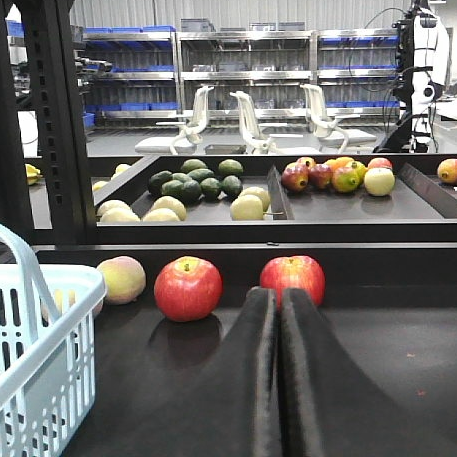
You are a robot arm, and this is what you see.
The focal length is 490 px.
Question: if the hand moves 5.6 inches straight ahead, does it still fall short of the basket located at [26, 364]
Yes or no?
Answer: Yes

Question: Please state the horizontal and vertical adjustment that aligns the gripper's axis with the basket located at [26, 364].
Answer: 7.4 inches left, then 7.2 inches down

